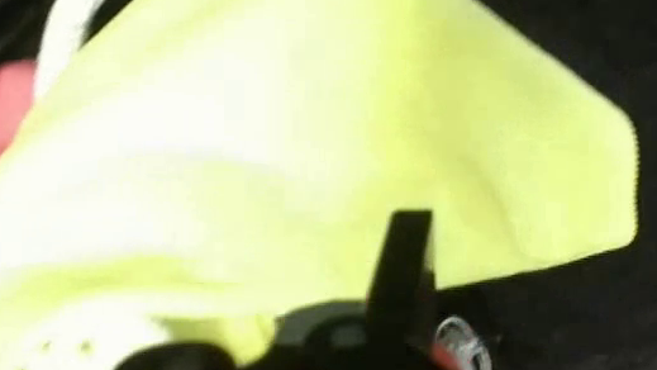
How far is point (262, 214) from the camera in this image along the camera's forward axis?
0.353 metres

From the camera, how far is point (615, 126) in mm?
382

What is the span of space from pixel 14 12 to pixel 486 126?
19.7cm

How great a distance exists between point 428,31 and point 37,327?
0.171 meters

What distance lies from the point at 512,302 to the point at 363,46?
0.475 feet

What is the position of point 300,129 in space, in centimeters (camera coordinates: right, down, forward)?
(-1.0, -2.1, 35.6)

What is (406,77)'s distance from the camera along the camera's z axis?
358mm

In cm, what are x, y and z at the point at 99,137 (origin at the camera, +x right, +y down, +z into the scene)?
(-7.8, -1.7, 34.6)

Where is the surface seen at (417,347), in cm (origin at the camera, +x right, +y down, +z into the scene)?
(1.1, 2.1, 12.0)

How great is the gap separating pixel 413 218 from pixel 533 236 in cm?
24.0

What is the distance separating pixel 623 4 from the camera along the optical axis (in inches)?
16.04

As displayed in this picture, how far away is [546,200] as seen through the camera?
37.7 cm

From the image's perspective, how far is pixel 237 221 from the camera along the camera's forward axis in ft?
1.150

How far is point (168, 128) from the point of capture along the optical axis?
349mm

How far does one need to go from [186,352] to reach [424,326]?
0.037 m

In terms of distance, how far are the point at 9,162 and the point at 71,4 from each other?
0.210 ft

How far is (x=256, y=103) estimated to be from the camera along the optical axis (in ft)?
1.156

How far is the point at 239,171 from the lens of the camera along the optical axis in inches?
13.86
